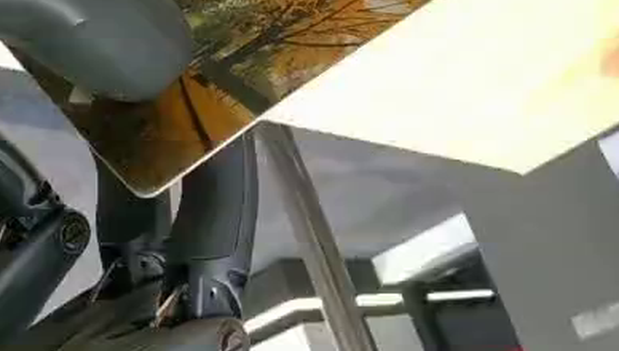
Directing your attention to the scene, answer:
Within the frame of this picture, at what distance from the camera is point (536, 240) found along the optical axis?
1.058 meters

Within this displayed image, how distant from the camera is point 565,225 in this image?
41.21 inches

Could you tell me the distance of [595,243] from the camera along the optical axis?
3.359 ft

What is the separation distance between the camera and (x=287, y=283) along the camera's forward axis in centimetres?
332.6

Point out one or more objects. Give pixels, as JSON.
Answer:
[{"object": "hotel card", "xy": [283, 10]}]

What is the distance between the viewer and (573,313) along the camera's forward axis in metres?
1.004

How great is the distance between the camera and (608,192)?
1.041 metres
